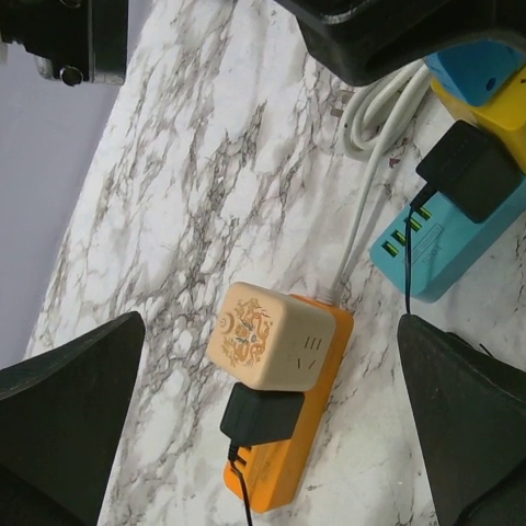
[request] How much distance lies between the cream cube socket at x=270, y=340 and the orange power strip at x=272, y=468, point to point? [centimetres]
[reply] About 11.5 centimetres, straight-line.
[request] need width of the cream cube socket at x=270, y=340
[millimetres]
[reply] About 74 millimetres across.
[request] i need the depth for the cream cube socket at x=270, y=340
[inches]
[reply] The depth is 10.0 inches.
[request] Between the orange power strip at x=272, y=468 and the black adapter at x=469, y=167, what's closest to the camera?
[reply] Closer: the black adapter
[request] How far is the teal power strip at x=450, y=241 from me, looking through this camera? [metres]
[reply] I'd say 0.260 metres.
